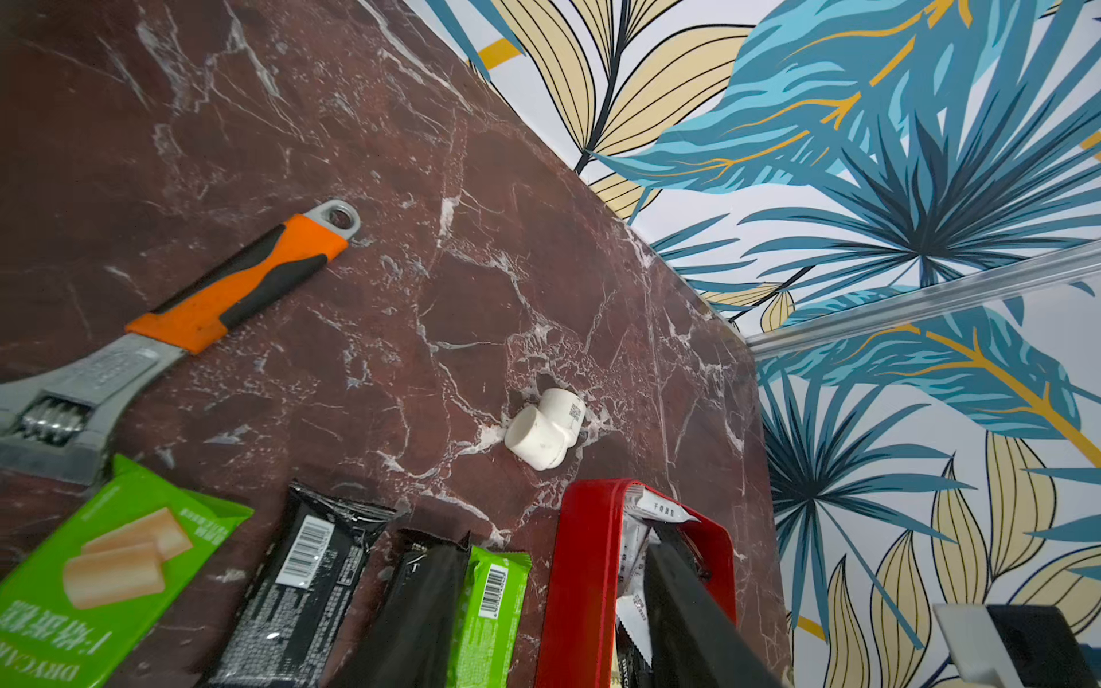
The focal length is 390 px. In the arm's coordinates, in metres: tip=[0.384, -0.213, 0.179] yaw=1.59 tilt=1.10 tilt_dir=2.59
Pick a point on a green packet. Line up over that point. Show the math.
Green packet: at (97, 583)
Spot straight below the gripper: (332, 536)
Gap right in the image ≈ -0.075 m
Gap up in the image ≈ -0.012 m
Image right, in the arm's axes = (cos(yaw), sin(yaw)) = (cos(1.59), sin(1.59)) = (-0.019, 1.000)
Image up, in the arm's axes = (-sin(yaw), cos(yaw)) = (-1.000, -0.019)
Move = gap right * image right + gap up * image up = -0.075 * (-0.019, 1.000) + (-0.012) * (-1.000, -0.019) = (0.013, -0.075) m
New position = tip + move = (0.384, -0.213) + (0.013, -0.075) = (0.397, -0.288) m
Length of the move = sqrt(0.013^2 + (-0.075)^2) = 0.076 m
Lined up before the move (within 0.02 m)? 0.076 >= 0.02, so no
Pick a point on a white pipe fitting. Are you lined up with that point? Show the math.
White pipe fitting: at (545, 428)
Spot straight below the gripper: (332, 536)
Gap right in the image ≈ 0.122 m
Gap up in the image ≈ 0.062 m
Image right, in the arm's axes = (cos(yaw), sin(yaw)) = (cos(1.59), sin(1.59)) = (-0.019, 1.000)
Image up, in the arm's axes = (-sin(yaw), cos(yaw)) = (-1.000, -0.019)
Move = gap right * image right + gap up * image up = 0.122 * (-0.019, 1.000) + 0.062 * (-1.000, -0.019) = (-0.064, 0.121) m
New position = tip + move = (0.384, -0.213) + (-0.064, 0.121) = (0.320, -0.092) m
Length of the move = sqrt((-0.064)^2 + 0.121^2) = 0.137 m
Lined up (within 0.02 m)? 0.137 >= 0.02, so no
